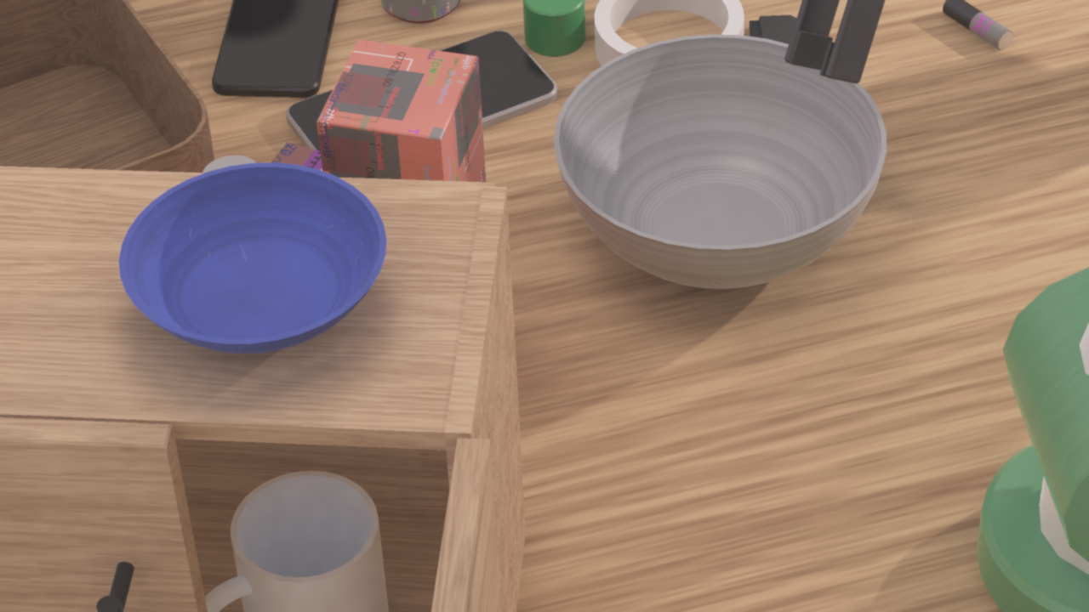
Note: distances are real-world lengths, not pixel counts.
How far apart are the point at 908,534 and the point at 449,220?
33.5 cm

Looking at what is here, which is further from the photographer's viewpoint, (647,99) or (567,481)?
(647,99)

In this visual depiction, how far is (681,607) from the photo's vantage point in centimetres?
135.2

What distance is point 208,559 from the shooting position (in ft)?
4.499

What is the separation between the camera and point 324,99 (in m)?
1.647

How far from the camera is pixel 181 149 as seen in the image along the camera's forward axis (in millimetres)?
1497

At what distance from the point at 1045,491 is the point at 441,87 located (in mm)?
373

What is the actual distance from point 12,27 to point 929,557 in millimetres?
678

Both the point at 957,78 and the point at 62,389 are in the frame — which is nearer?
the point at 62,389

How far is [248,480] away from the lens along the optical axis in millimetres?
1382

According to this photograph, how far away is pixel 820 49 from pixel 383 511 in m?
0.369

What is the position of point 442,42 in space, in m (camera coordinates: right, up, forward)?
(-0.066, 0.171, 1.698)

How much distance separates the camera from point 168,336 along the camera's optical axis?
1.159 meters

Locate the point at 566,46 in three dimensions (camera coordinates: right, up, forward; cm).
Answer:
(1.4, 16.7, 167.8)

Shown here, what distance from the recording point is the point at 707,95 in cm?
159.0

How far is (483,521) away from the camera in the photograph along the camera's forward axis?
3.589 ft

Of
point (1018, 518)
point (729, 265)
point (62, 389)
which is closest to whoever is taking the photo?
point (62, 389)
